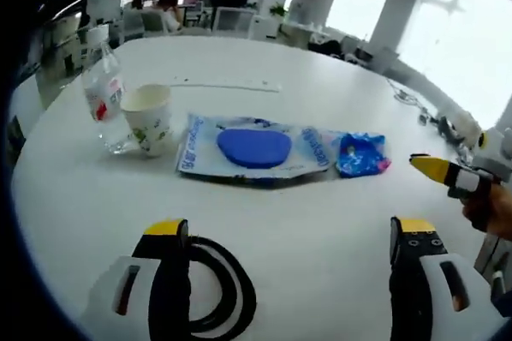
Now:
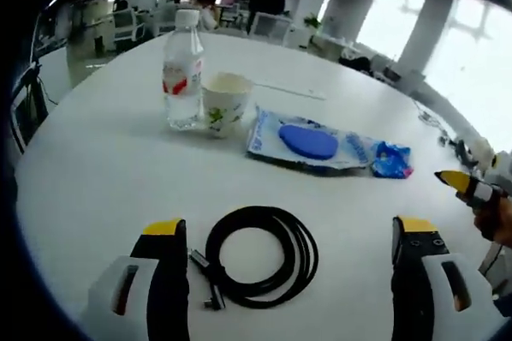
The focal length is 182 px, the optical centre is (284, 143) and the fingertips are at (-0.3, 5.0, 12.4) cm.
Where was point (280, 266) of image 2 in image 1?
[219, 301]
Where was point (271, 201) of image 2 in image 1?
[205, 227]
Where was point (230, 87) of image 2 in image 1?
[149, 102]
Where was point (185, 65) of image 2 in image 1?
[100, 88]
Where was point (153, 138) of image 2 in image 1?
[92, 167]
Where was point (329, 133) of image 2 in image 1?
[280, 131]
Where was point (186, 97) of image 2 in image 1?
[110, 120]
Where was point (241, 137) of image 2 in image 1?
[173, 154]
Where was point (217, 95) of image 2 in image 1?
[134, 114]
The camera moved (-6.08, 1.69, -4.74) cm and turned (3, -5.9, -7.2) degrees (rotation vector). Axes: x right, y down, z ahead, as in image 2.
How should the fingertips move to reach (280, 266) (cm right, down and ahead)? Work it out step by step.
In image 1: (219, 301)
Lens distortion: too large to triangulate
Depth by eye ≈ 15.4 cm
Right of the camera ≈ -0.4 cm
Down from the camera ≈ 12.5 cm
From the fingertips = (right, down, depth) - fingertips = (-0.4, 12.5, 15.4) - (-0.3, 5.0, 12.4) = (-0.1, 7.5, 3.0) cm
Between the fingers? no
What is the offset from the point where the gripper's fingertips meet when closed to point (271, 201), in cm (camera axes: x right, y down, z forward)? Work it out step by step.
In image 1: (205, 227)
Lens distortion: too large to triangulate
Depth by eye ≈ 21.2 cm
Right of the camera ≈ -1.5 cm
Down from the camera ≈ 7.0 cm
From the fingertips = (right, down, depth) - fingertips = (-1.5, 7.0, 21.2) - (-0.3, 5.0, 12.4) = (-1.2, 2.0, 8.8) cm
Between the fingers? no
